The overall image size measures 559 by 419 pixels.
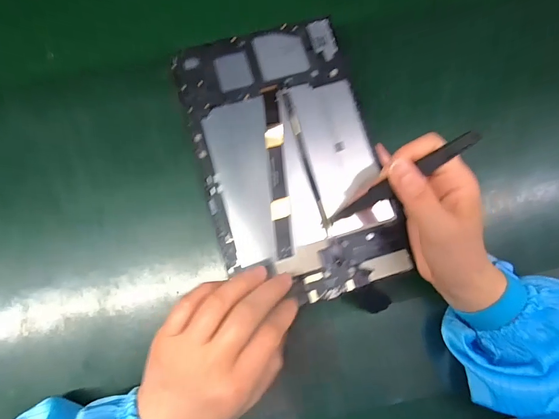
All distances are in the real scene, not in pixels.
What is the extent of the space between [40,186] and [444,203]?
0.33m

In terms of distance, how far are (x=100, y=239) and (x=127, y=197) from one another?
43 mm

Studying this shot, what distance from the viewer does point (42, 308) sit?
0.966ft

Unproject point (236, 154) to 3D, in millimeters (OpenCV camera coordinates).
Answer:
(-37, -47, 299)

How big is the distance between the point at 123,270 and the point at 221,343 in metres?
0.13

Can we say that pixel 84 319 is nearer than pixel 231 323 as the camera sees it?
No

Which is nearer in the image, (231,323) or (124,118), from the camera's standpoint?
(231,323)

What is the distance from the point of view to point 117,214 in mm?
310

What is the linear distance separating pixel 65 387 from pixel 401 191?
12.19 inches

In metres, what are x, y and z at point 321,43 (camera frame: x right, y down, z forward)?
(0.038, -0.149, 0.313)

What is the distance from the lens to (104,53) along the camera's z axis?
13.63 inches

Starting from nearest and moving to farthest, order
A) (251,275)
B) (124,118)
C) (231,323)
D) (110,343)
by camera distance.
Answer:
(231,323)
(251,275)
(110,343)
(124,118)

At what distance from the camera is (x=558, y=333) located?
0.23 meters

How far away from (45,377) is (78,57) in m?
0.29

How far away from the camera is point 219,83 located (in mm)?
308

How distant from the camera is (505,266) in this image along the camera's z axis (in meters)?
0.28

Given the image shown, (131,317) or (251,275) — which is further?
(131,317)

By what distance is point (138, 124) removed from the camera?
324 millimetres

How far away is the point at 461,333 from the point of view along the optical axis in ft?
0.88

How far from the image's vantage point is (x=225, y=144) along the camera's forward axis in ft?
0.99

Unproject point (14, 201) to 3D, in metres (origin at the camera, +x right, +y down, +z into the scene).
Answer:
(-0.229, -0.006, 0.304)

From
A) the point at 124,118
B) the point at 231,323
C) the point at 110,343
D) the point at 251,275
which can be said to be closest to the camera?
the point at 231,323

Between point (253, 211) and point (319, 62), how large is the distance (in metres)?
0.15
